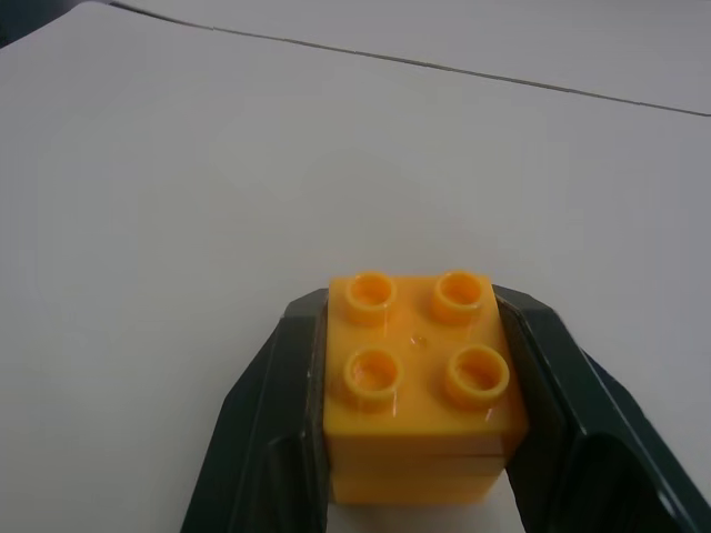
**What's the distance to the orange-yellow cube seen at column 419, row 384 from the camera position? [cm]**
~7.1 cm.

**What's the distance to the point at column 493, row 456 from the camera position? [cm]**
~7.2 cm.

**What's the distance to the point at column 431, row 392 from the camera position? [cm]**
~7.0 cm.

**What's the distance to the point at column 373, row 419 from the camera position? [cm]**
~6.7 cm.

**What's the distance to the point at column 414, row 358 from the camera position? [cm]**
~7.4 cm.

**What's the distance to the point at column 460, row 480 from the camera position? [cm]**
~7.9 cm.

